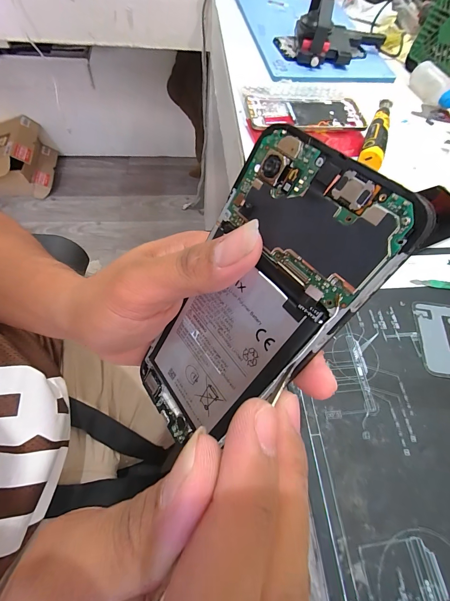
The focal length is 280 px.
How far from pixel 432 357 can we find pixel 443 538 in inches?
5.18

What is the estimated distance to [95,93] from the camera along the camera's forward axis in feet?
3.855

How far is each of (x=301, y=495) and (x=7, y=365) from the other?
0.297 meters

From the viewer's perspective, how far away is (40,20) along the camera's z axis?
0.617 meters

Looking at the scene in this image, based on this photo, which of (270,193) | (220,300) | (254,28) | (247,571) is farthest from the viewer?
(254,28)

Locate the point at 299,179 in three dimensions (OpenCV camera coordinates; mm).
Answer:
(28, -45, 105)

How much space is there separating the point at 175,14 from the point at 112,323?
0.834 meters

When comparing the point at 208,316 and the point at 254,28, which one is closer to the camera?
the point at 208,316

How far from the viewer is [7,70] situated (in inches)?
41.69

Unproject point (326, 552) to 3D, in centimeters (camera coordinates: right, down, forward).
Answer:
(6.7, 16.6, 18.7)

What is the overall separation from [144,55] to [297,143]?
1.312 meters

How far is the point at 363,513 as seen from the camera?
197 mm

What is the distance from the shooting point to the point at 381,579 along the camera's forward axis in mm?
182

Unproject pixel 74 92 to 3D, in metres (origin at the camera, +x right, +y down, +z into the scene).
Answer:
(-0.613, -0.849, 1.162)

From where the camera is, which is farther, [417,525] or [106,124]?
[106,124]

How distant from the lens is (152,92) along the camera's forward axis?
119.7cm

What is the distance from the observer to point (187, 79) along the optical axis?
1.095 m

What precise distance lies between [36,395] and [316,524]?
265mm

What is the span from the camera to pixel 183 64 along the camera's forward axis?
1.054m

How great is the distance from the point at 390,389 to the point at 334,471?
3.30 inches

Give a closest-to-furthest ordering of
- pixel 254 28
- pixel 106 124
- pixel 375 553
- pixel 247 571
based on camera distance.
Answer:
1. pixel 247 571
2. pixel 375 553
3. pixel 254 28
4. pixel 106 124

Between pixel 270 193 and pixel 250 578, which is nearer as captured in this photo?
pixel 250 578

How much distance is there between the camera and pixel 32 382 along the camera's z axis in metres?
0.275
